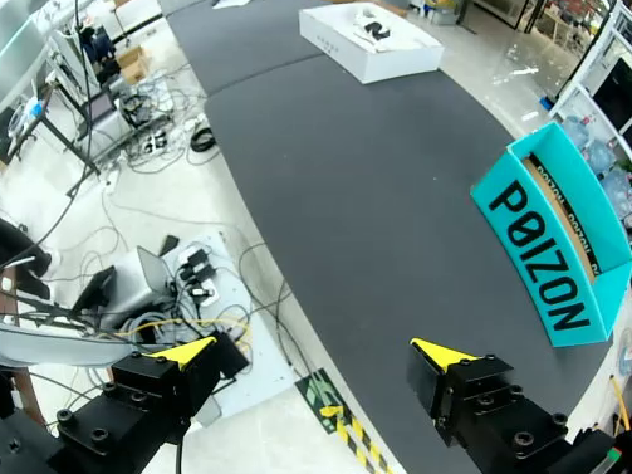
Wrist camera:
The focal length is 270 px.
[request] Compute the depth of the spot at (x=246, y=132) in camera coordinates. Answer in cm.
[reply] Maybe 55.4 cm.
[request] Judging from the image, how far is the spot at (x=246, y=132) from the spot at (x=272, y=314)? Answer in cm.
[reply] About 83.7 cm, straight-line.
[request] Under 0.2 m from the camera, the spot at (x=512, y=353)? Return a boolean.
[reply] False
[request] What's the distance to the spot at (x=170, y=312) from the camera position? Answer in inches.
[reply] It's roughly 39.9 in from the lens.
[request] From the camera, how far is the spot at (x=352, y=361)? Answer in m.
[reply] 0.387 m, roughly.
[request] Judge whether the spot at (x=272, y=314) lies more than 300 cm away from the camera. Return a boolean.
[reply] False
